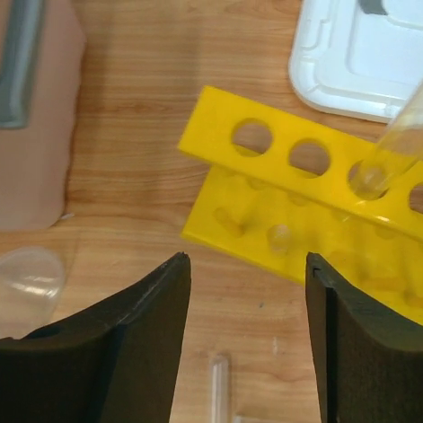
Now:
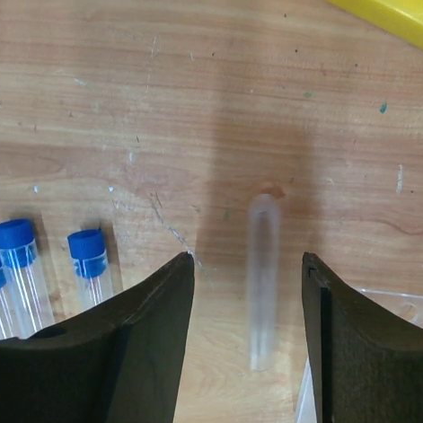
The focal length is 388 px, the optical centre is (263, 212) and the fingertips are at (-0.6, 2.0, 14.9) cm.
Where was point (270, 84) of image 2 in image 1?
[201, 294]
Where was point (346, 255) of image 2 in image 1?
[247, 396]
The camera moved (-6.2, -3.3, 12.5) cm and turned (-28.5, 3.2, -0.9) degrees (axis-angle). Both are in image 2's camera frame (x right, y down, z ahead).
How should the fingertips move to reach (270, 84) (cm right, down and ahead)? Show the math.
Same point in image 1: (201, 294)
Lens distortion: small
With the camera's turn undone = (201, 294) rotated by (28.5, -3.2, 0.9) degrees = (177, 95)
Disparity in x = 177 − 270 = -93 px
Pixels from centre = 177 − 263 = -86 px
Depth = (focal length × move right − pixels from centre × move ahead) / disparity = (388 × (-6.2) − (-86) × 12.5) / (-93) = (-2405.6 − (-1075)) / (-93) = -1330.6 / (-93) = 14.3 cm
Right of the camera = (x − centre x) × depth / focal length = (270 − 263) × 14.3 / 388 = 0.3 cm
Down from the camera = (y − centre y) × depth / focal length = (84 − 212) × 14.3 / 388 = -4.7 cm
Offset = (right, down, depth) − fingertips = (0.3, -4.7, 14.3) − (-0.6, 2.0, 14.9) = (0.9, -6.7, -0.6) cm
If I closed now, would that point be between the fingertips? no
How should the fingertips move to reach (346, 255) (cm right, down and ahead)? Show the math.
Same point in image 1: (247, 396)
Lens distortion: small
With the camera's turn undone = (247, 396) rotated by (28.5, -3.2, 0.9) degrees = (226, 191)
Disparity in x = 226 − 346 = -120 px
Pixels from centre = 226 − 263 = -37 px
Depth = (focal length × move right − pixels from centre × move ahead) / disparity = (388 × (-6.2) − (-37) × 12.5) / (-120) = (-2405.6 − (-462.5)) / (-120) = -1943.1 / (-120) = 16.2 cm
Right of the camera = (x − centre x) × depth / focal length = (346 − 263) × 16.2 / 388 = 3.5 cm
Down from the camera = (y − centre y) × depth / focal length = (255 − 212) × 16.2 / 388 = 1.8 cm
Offset = (right, down, depth) − fingertips = (3.5, 1.8, 16.2) − (-0.6, 2.0, 14.9) = (4.1, -0.2, 1.3) cm
If I closed now, would that point be between the fingertips? maybe
